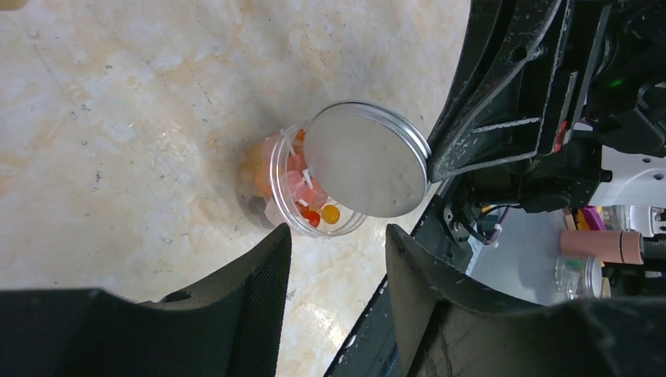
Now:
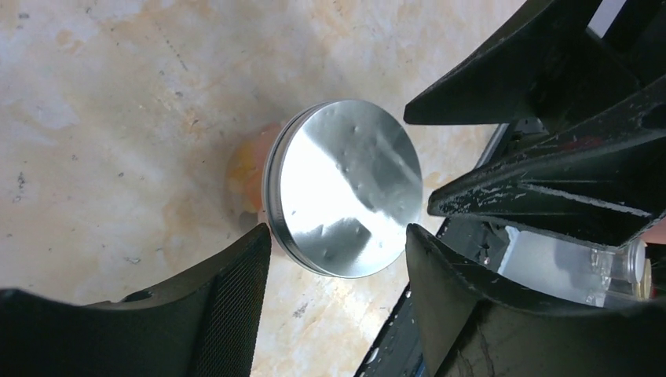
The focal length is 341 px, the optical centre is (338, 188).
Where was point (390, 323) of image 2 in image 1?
[366, 315]
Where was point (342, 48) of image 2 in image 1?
[325, 89]
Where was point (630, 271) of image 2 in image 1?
[588, 287]
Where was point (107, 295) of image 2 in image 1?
[147, 266]
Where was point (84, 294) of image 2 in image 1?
[132, 263]
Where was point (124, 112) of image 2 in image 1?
[167, 132]
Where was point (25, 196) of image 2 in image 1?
[99, 188]
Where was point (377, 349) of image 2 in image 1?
[354, 336]
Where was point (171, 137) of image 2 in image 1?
[198, 151]
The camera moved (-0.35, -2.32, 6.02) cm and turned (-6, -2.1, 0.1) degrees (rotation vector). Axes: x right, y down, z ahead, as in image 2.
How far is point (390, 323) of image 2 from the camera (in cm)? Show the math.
Same point in image 1: (366, 315)
Lens distortion: small
Corrected for the turn = (366, 315) rotated by (6, 2.1, -0.1) degrees = (378, 276)
Shift in y = 276 - 323 = -47 px
Pixels from centre = 276 - 188 = 88 px
Depth = (focal length * move down - pixels from centre * move ahead) / shift = (341 * (-2.32) - 88 * 6.02) / (-47) = (-791.12 - 529.76) / (-47) = -1320.88 / (-47) = 28.1 cm
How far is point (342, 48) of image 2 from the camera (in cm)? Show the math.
Same point in image 1: (325, 89)
Lens distortion: small
Corrected for the turn = (325, 89) rotated by (6, 2.1, -0.1) degrees = (337, 49)
Shift in x = 337 - 342 = -5 px, too small to triangulate
Depth: about 23.8 cm
